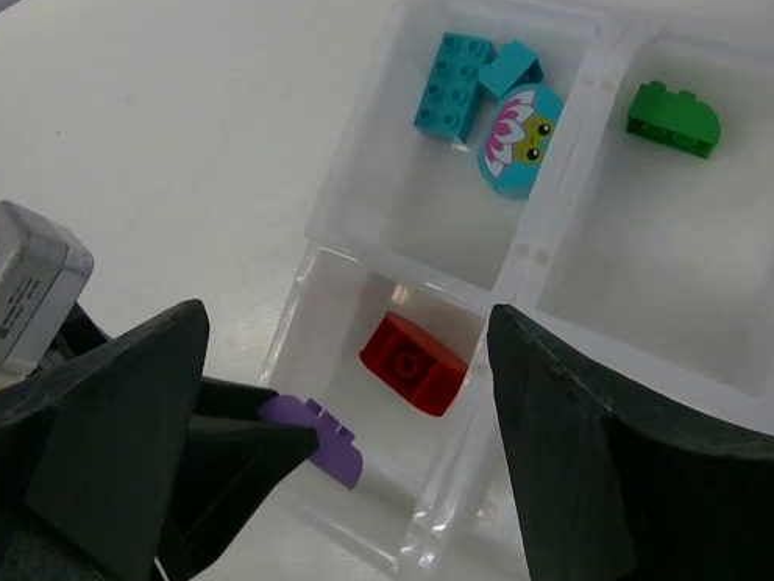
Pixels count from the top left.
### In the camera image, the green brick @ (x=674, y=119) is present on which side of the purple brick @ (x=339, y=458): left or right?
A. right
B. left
A

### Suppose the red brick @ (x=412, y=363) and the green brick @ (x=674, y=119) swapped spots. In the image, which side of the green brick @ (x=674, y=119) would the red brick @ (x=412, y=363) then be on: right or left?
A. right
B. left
A

